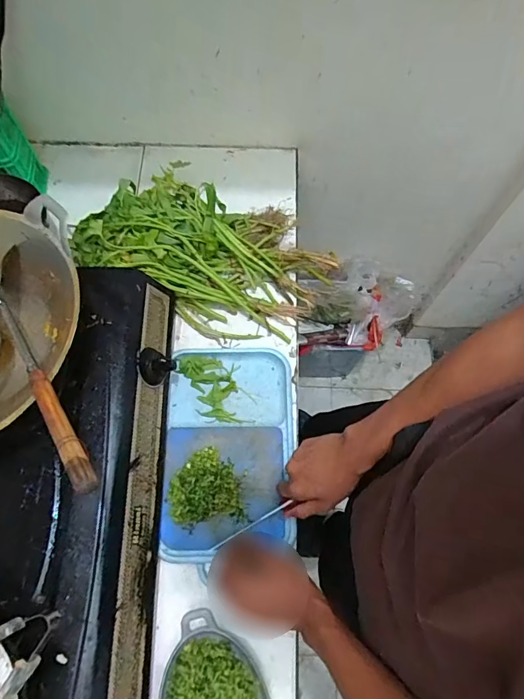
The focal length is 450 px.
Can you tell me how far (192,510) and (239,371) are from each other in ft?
0.731

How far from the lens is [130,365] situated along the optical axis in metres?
0.623

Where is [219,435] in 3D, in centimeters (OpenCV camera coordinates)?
(-6.2, 12.4, 65.6)

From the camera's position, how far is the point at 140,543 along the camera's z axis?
56.7cm

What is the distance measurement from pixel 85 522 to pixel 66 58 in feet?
2.677

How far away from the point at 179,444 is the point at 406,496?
14.12 inches

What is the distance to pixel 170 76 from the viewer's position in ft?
2.593

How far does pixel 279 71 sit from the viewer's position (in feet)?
2.482

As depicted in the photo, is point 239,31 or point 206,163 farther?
point 206,163

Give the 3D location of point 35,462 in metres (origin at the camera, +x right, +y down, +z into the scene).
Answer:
(-0.274, 0.136, 0.548)

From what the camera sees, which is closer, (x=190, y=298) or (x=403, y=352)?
(x=190, y=298)

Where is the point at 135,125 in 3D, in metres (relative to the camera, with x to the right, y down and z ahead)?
(-0.255, -0.449, 0.909)

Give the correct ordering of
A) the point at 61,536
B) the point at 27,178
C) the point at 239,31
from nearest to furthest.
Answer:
the point at 61,536 → the point at 239,31 → the point at 27,178

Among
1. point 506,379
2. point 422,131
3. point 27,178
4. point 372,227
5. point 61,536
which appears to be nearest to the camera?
point 506,379

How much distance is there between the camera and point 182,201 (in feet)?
2.483

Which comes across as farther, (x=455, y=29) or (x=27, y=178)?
(x=27, y=178)

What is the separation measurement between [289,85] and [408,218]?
0.469 m

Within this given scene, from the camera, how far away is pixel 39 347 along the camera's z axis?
1.901 feet

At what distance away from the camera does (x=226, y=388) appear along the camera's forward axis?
28.00 inches

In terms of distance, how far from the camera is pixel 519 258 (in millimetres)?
1125

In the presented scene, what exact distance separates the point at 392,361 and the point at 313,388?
0.323 metres

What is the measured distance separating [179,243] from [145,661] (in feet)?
1.908

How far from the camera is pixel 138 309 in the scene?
0.654 metres
